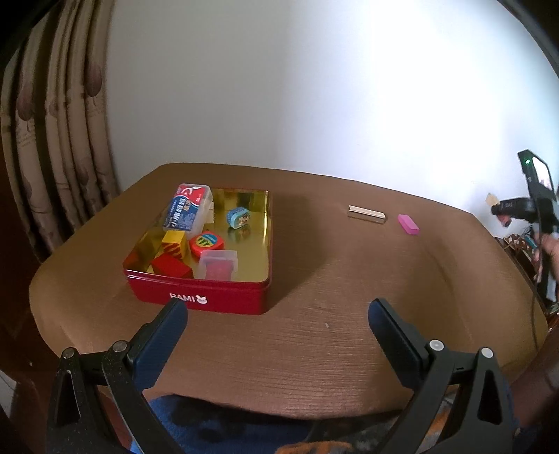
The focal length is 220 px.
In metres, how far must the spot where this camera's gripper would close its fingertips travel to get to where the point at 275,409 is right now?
0.13

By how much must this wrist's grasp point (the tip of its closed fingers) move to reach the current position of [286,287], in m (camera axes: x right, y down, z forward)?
(0.012, 0.032, 0.152)

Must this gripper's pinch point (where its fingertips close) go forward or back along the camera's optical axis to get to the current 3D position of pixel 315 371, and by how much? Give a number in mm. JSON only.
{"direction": "forward", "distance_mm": 60}

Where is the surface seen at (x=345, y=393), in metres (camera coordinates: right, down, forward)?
(0.068, 0.158, 0.170)

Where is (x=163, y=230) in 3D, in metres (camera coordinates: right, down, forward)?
(-0.180, -0.011, 0.307)

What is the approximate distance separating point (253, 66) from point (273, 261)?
0.55 metres

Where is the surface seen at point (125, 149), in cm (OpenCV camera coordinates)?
(-59.8, -34.3, 64.1)

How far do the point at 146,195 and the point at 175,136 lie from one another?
27.6 cm

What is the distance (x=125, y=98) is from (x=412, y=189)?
3.555 ft

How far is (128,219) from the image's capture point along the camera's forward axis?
377 millimetres

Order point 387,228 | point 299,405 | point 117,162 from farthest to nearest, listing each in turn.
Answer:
point 117,162 > point 387,228 > point 299,405

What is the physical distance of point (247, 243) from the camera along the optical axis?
34.8cm

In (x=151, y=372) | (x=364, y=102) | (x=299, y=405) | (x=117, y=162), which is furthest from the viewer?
(x=117, y=162)

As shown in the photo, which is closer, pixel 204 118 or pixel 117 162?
pixel 204 118

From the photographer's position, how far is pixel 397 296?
277mm

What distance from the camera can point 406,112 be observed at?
48.9cm

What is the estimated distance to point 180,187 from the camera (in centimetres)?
34.0

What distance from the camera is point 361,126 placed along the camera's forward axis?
0.54 meters

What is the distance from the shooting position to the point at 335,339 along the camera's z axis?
0.729 ft

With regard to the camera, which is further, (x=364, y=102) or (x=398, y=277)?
(x=364, y=102)

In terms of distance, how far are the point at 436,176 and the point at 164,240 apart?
809 mm

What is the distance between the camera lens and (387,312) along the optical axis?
0.273 feet

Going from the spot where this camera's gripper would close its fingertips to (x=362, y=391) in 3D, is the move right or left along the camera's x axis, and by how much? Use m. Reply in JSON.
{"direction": "right", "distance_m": 0.088}

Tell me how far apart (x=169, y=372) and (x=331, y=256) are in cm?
28.3

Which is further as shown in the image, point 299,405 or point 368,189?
point 368,189

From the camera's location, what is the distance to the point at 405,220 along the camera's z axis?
44.1cm

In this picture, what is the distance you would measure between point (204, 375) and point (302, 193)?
17.42 inches
